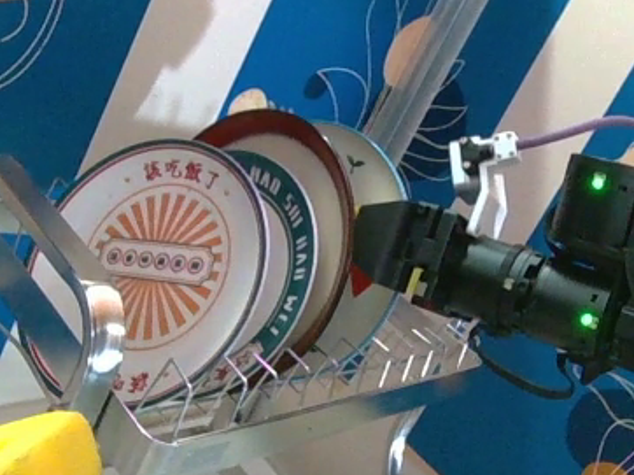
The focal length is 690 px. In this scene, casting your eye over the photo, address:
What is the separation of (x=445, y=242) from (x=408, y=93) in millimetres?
480

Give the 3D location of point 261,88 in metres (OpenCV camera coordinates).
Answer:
(-0.058, -0.159, 0.738)

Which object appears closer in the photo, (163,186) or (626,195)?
(626,195)

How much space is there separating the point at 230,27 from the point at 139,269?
0.30m

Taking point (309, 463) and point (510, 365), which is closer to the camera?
point (510, 365)

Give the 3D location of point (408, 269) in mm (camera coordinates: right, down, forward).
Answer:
(62, 21, 462)

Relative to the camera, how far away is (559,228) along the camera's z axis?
1.373 ft

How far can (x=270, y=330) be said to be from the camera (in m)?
0.45

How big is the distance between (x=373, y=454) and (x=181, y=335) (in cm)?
57.3

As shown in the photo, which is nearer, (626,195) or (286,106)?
(626,195)

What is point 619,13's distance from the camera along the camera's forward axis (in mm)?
739

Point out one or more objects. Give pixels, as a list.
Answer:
- rack (281,400)

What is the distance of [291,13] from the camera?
2.310ft

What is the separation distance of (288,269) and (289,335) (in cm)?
4.6

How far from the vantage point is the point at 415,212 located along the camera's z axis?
46.5cm

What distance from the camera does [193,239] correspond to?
1.512 ft

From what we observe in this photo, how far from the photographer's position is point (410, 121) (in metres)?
0.90

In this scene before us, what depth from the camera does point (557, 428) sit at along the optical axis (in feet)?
2.55
